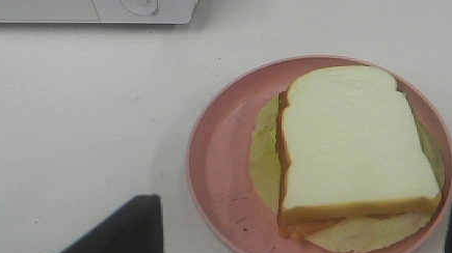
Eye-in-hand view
> How far would my fingertips travel in a straight line to get to the thick sliced-bread sandwich seen at column 351, row 137? Roughly is fine. Tell me briefly.
It measures 26 cm.
> How far is the round plastic plate seen at column 216, row 178 beyond where the jaws currently end, along the gripper axis? Roughly is fine. Tell me briefly.
Estimated 26 cm.
> distance left right from fingers to the round plastic plate seen at column 216, row 178? Roughly is fine. Tell me briefly.
About 6 cm left, I think.
